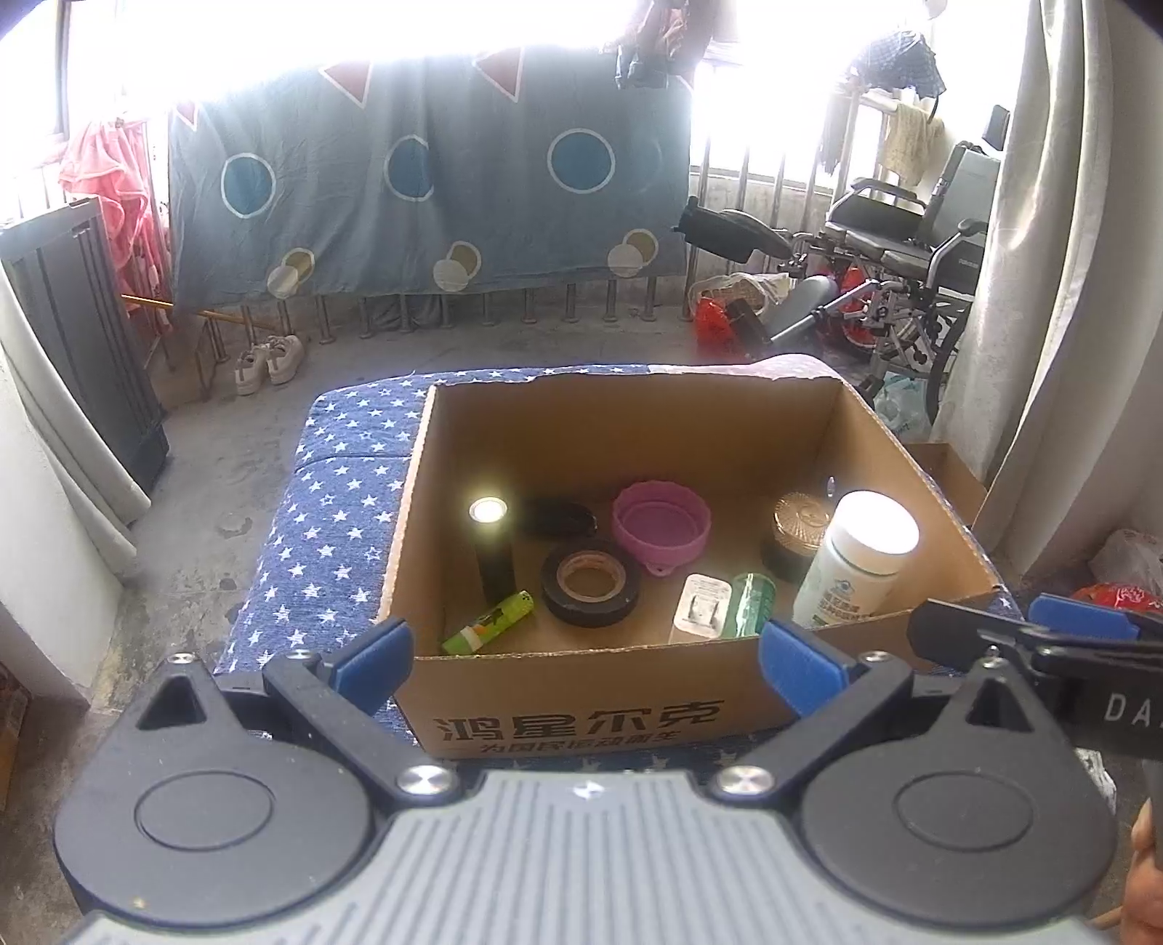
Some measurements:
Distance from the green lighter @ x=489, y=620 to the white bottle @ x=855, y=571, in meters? Just about 0.221 m.
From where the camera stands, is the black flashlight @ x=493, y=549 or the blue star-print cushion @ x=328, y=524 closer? Closer: the black flashlight
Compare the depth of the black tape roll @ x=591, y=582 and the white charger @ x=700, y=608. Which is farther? It's the black tape roll.
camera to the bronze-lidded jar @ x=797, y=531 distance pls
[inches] I'd say 14.2 in.
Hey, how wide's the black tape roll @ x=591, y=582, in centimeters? Close to 6.6 cm.
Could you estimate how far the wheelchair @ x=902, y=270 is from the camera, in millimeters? Somewhere near 1147 mm.
